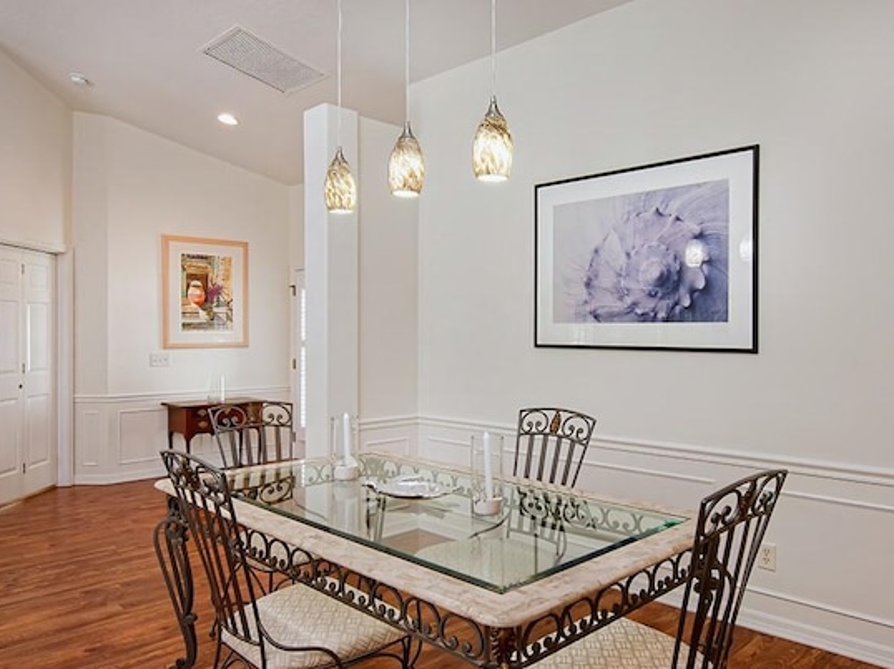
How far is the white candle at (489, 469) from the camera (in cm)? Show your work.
Edge pixels: (486, 431), (490, 499)
Real span ≈ 22.6 cm
Span in pixels = √((490 - 486)² + (499 - 431)²) = 68 px
Focal length ≈ 670 px
Distance from the camera = focal length × real span / span in pixels = 670 × 22.6 / 68 = 222.7 cm
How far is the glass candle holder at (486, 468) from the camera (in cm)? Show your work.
Edge pixels: (486, 430), (485, 517)
Real span ≈ 29.2 cm
Span in pixels = √((486 - 485)² + (517 - 430)²) = 87 px
Distance from the camera = focal length × real span / span in pixels = 670 × 29.2 / 87 = 224.9 cm
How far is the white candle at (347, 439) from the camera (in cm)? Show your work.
Edge pixels: (346, 412), (348, 466)
Real span ≈ 22.6 cm
Span in pixels = √((348 - 346)² + (466 - 412)²) = 54 px
Distance from the camera = focal length × real span / span in pixels = 670 × 22.6 / 54 = 280.4 cm
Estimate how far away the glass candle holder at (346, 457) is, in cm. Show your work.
Edge pixels: (346, 412), (346, 481)
Real span ≈ 28.8 cm
Span in pixels = 481 - 412 = 69 px
Distance from the camera = focal length × real span / span in pixels = 670 × 28.8 / 69 = 279.7 cm
